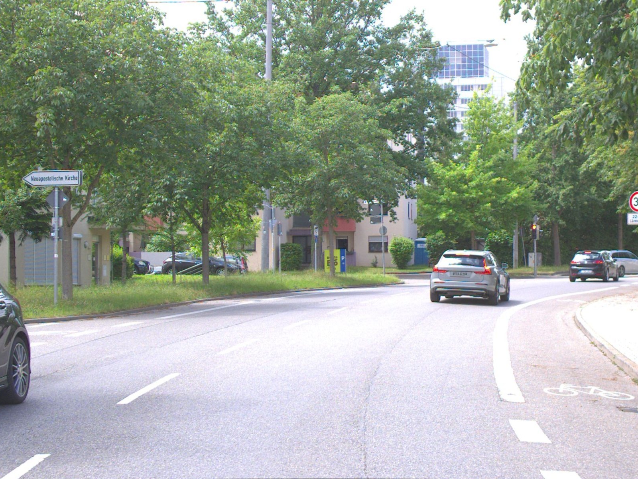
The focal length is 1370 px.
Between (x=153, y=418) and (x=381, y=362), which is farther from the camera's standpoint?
(x=381, y=362)

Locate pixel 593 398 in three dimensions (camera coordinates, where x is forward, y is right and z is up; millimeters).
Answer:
(15399, 3094, -1770)

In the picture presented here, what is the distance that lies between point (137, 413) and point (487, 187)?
67923 millimetres

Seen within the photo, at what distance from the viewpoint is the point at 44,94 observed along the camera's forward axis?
35808 millimetres

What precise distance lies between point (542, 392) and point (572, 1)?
15.6 ft

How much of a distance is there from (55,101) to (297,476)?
22.5 metres

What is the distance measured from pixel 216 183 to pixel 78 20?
10.5 meters

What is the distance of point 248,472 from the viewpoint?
9309mm

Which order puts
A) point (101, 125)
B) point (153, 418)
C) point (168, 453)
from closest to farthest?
point (168, 453)
point (153, 418)
point (101, 125)

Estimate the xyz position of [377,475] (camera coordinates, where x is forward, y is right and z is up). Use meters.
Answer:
(9.32, 0.40, -1.60)

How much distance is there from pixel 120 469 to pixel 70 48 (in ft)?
73.4

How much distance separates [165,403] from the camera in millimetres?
13276

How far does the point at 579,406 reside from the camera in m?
14.3

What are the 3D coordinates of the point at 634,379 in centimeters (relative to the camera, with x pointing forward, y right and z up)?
(1805, 416, -183)

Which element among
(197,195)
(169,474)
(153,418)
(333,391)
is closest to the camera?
(169,474)

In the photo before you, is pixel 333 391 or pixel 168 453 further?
pixel 333 391

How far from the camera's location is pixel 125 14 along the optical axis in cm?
3316

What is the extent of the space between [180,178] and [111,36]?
11360mm

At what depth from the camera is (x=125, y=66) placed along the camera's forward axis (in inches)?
1230

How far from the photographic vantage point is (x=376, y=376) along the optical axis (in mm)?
16552

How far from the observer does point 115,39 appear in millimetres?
31257

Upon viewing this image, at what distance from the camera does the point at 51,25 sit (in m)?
31.1

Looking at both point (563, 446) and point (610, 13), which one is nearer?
point (563, 446)
